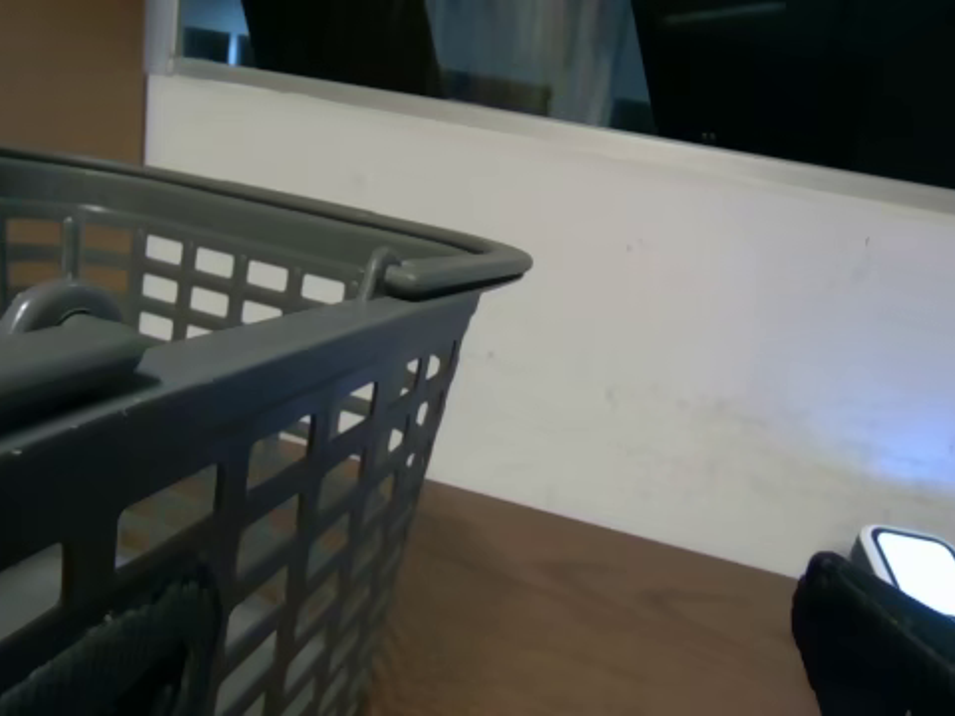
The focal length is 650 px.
### Tell me the sideways distance I'd have to cover to line up with the basket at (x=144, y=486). A rough figure will do. Say it as you would aloud.
Five centimetres to the left.

### vertical offset, wrist-cam image, gripper line to the basket
A rough figure will do. Say it as you would aloud.
Two centimetres up.

### please estimate depth for the basket
A rough figure will do. Say it as you would aloud.
Nine centimetres.

